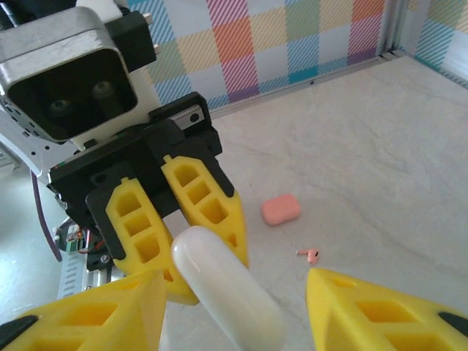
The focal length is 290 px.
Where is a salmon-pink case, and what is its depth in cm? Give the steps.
Pixel: (281, 210)
Edges: (261, 216), (299, 203)
Apparent span = sqrt((299 - 261)^2 + (216 - 203)^2) = 40 px
Real span: about 6.3 cm
Depth = focal length * real span / apparent span = 290 * 6.3 / 40 = 45.7 cm
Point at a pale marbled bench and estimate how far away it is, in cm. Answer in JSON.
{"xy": [409, 145], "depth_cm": 51.7}
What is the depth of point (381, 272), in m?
0.38
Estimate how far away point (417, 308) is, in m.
0.06
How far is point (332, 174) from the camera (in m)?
0.51
